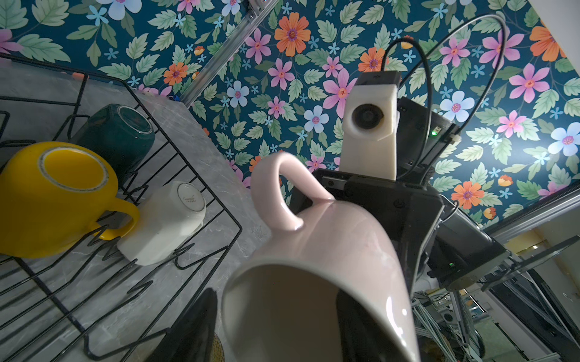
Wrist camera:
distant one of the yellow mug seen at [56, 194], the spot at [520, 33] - the spot at [520, 33]
